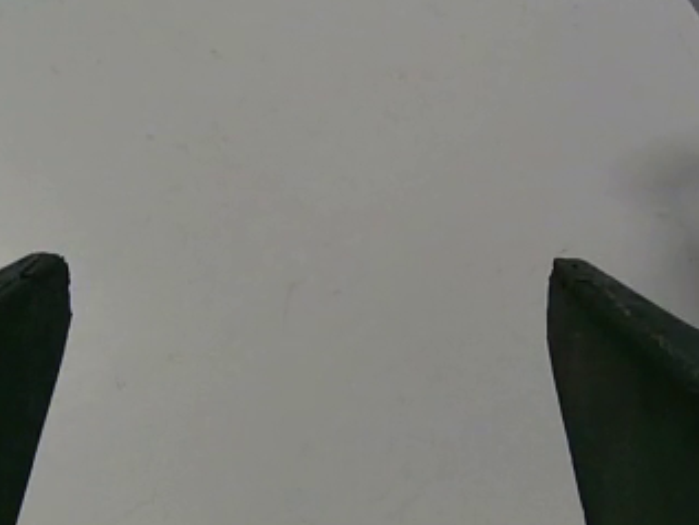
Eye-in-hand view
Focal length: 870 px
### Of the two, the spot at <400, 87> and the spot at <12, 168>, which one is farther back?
The spot at <400, 87> is further away.

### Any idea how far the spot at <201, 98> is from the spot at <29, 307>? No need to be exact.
They're about 33 centimeters apart.

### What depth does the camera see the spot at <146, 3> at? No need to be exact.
Close to 45 centimeters.

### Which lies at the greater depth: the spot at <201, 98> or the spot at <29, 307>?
It's the spot at <201, 98>.

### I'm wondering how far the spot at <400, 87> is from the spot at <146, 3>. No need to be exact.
Approximately 16 centimeters.

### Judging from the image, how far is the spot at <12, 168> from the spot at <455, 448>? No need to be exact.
Just about 25 centimeters.

